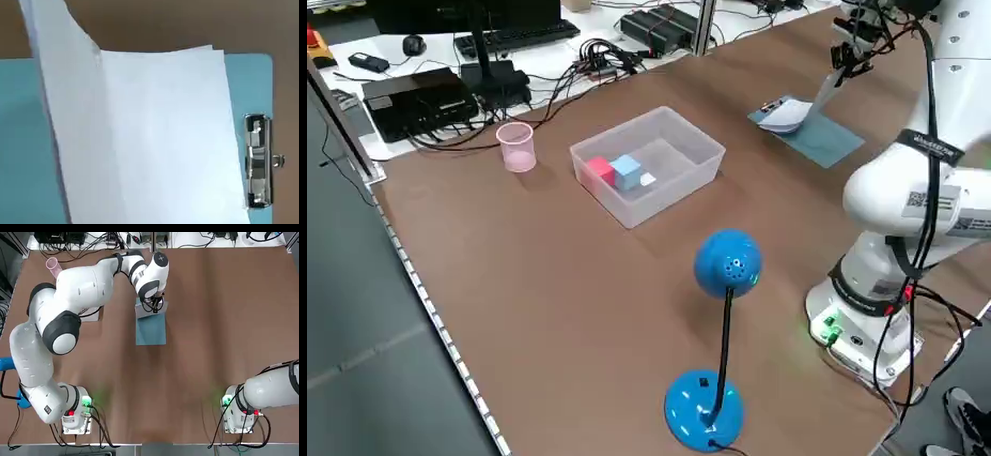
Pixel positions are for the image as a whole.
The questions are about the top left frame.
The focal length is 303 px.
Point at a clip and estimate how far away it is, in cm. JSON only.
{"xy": [258, 162], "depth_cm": 30.8}
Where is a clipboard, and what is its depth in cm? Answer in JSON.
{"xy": [7, 157], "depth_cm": 29.7}
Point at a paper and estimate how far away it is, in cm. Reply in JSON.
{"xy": [162, 173], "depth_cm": 29.4}
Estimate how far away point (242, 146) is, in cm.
30.6
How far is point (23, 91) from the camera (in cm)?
29.4
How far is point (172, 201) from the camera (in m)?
0.297
